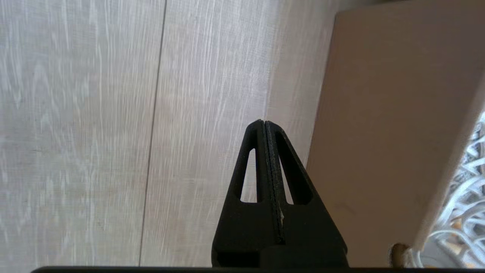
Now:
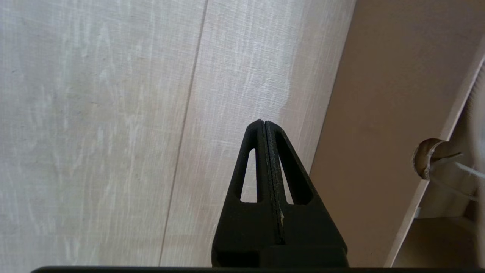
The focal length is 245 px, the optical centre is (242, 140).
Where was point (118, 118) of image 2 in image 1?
[69, 165]
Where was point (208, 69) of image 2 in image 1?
[171, 103]
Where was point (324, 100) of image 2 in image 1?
[307, 125]
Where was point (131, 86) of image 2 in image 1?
[80, 129]
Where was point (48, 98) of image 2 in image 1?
out of view
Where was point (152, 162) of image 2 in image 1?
[115, 208]
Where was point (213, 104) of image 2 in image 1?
[180, 141]
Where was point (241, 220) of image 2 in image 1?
on the gripper
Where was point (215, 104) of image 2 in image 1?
[182, 140]
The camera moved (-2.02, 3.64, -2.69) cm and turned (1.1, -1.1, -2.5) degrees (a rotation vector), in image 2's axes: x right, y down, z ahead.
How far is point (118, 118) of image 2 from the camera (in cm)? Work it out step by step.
In image 1: (69, 165)
Lens distortion: small
Without the rotation = (69, 165) rotated by (-1.1, 1.1, 2.5) degrees = (75, 162)
Parallax in y = 162 - 118 = 44 px
Pixels from centre = 162 - 140 = 22 px
Depth = (focal length * move down - pixels from centre * move ahead) / parallax = (245 * 3.64 - 22 * (-2.69)) / 44 = (891.8 - (-59.18)) / 44 = 950.98 / 44 = 21.6 cm
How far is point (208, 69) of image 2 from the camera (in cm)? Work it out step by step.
In image 1: (171, 103)
Lens distortion: small
Without the rotation = (171, 103) rotated by (-1.1, 1.1, 2.5) degrees = (178, 105)
Parallax in y = 105 - 69 = 36 px
Pixels from centre = 105 - 140 = -35 px
Depth = (focal length * move down - pixels from centre * move ahead) / parallax = (245 * 3.64 - (-35) * (-2.69)) / 36 = (891.8 - 94.15) / 36 = 797.65 / 36 = 22.2 cm
